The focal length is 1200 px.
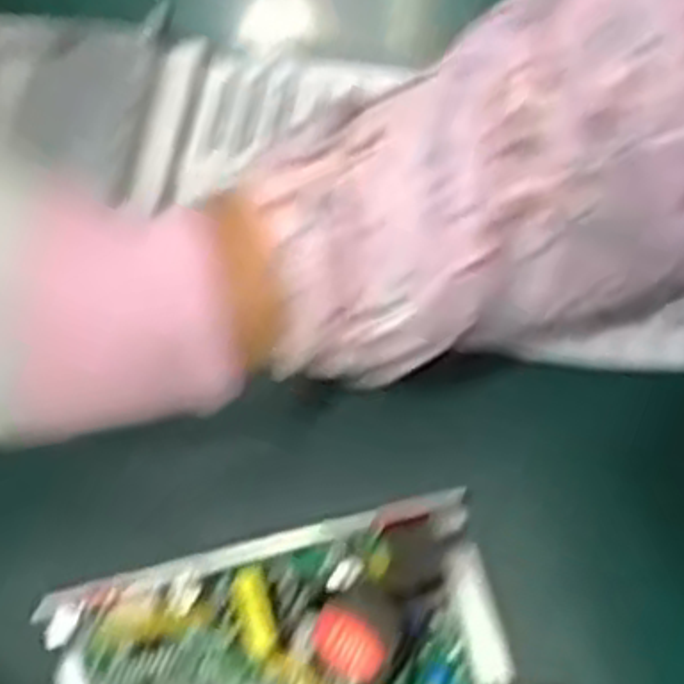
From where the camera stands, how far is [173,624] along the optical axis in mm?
344

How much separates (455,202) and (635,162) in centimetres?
4.7

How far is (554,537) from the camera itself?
1.324ft

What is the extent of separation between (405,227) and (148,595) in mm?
134

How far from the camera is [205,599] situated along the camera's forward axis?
0.345 meters

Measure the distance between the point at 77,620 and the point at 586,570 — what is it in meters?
0.170

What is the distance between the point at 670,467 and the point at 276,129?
184 mm

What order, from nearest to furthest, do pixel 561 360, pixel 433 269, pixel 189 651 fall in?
pixel 433 269
pixel 189 651
pixel 561 360

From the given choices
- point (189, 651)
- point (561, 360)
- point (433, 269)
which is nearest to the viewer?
point (433, 269)

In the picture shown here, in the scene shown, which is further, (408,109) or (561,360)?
(561,360)

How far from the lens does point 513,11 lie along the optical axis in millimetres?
323

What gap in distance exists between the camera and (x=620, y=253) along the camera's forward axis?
12.61 inches

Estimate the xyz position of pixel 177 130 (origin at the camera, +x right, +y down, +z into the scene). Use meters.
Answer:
(-0.060, -0.077, 0.445)

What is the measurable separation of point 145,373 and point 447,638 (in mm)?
118

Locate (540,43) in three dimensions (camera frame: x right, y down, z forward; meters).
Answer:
(0.051, -0.076, 0.310)

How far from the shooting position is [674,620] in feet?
1.314

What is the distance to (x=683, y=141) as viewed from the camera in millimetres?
305

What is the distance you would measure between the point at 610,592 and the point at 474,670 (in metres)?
0.080

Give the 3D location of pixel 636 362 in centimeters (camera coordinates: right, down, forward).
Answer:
(9.6, 0.7, 38.8)

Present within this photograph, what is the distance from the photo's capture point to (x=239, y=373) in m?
0.309

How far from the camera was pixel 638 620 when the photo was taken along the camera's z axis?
40.0 cm

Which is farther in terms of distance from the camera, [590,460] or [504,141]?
[590,460]

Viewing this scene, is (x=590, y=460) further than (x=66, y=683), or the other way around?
(x=590, y=460)
